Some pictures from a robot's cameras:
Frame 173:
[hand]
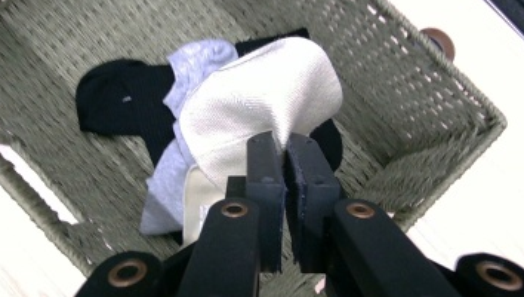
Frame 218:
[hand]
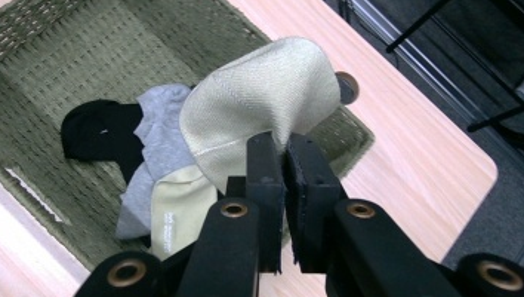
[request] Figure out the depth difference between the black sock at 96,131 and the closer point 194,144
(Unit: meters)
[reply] About 0.212 meters.
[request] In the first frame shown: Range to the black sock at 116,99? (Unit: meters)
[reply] About 0.297 meters.
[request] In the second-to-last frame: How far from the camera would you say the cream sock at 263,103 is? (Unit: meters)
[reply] About 0.118 meters.
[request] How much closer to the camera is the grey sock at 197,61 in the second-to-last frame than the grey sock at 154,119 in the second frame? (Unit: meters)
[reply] 0.079 meters.
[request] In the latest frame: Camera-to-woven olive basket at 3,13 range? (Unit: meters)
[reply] About 0.328 meters.
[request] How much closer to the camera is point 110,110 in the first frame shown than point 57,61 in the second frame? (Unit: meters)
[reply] 0.095 meters.
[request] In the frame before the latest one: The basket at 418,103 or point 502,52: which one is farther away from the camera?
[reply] Point 502,52.
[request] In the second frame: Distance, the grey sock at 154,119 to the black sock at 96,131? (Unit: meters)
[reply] About 0.070 meters.
